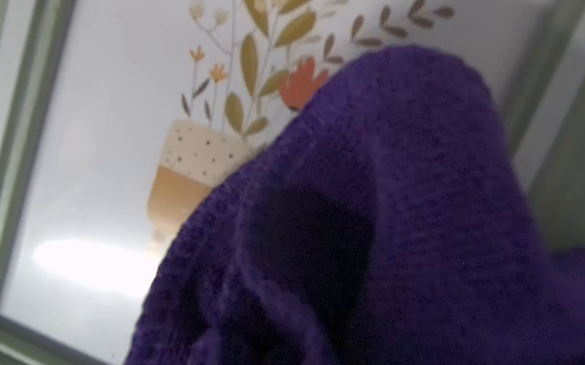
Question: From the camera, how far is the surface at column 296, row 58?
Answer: 9 cm

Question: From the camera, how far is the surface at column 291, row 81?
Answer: 9 cm

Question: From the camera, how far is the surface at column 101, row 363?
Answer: 11 cm

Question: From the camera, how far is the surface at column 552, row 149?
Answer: 8 cm

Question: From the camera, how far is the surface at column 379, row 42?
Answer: 8 cm

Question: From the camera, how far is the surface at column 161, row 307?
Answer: 10 cm

